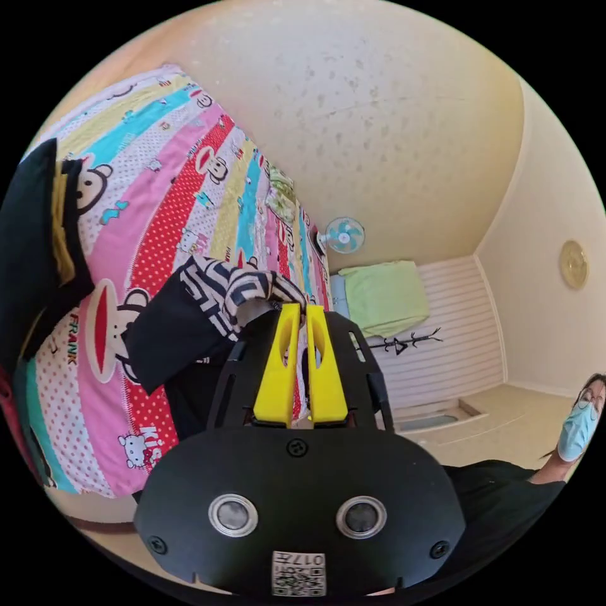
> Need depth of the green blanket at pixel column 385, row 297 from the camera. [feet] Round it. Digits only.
7
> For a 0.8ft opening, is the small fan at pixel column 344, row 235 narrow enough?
No
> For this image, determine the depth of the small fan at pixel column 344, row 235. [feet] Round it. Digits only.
4
